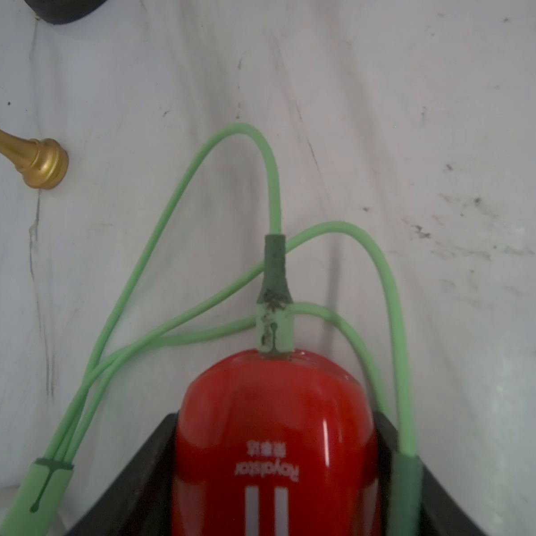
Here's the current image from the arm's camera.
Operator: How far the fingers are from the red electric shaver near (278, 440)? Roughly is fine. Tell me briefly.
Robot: Straight-line range from the fingertips to the red electric shaver near (278, 440): 3 cm.
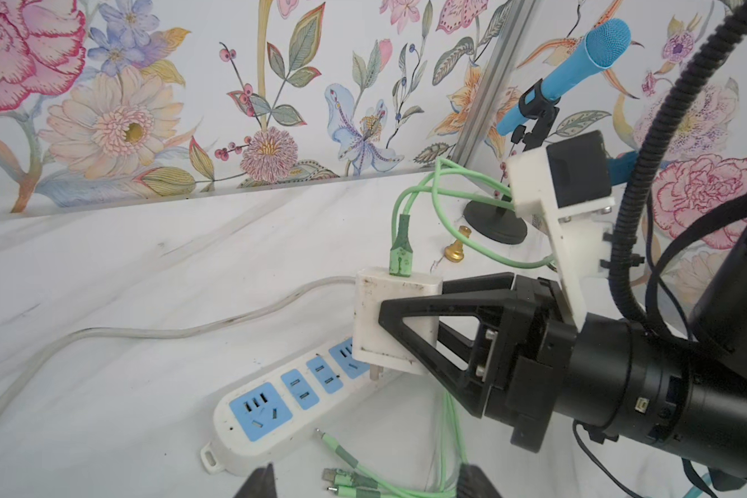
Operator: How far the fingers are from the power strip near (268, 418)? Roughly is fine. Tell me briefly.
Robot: Straight-line range from the fingertips to the power strip near (268, 418): 19 cm.
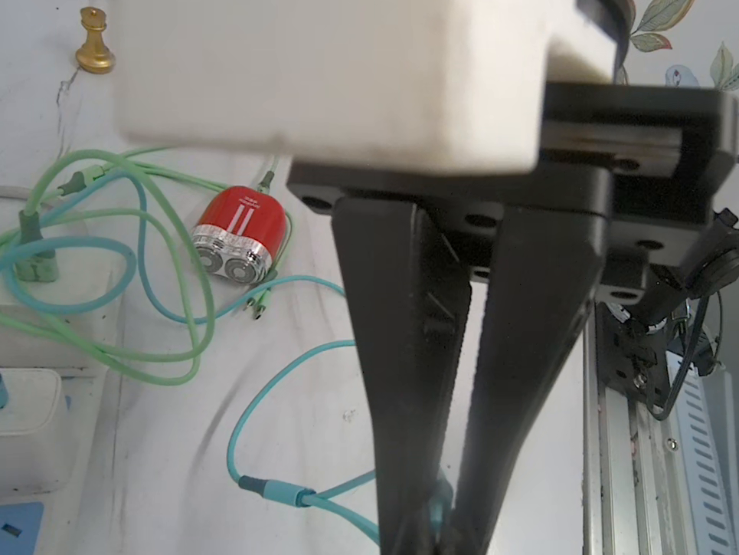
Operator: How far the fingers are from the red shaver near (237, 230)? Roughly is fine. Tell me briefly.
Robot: Straight-line range from the fingertips to the red shaver near (237, 230): 30 cm.
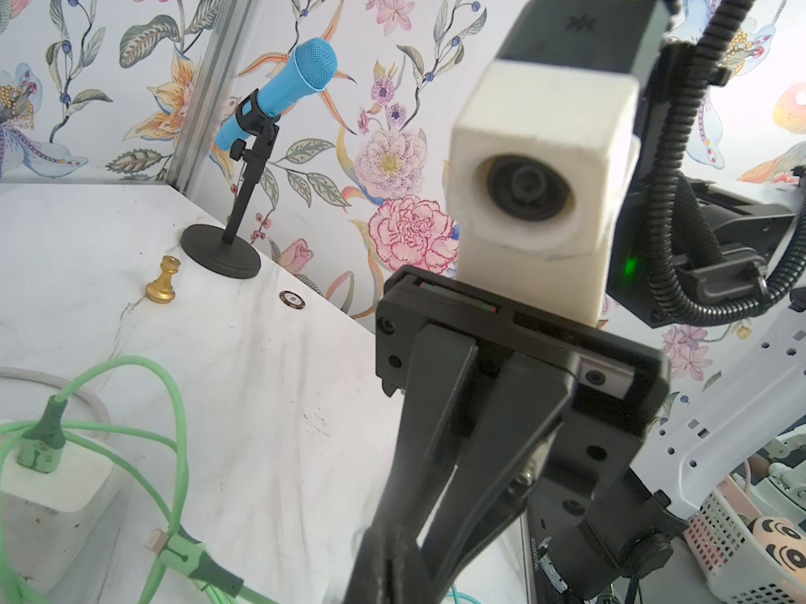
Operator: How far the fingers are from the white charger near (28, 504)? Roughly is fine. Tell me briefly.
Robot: Straight-line range from the fingertips to the white charger near (28, 504): 17 cm.
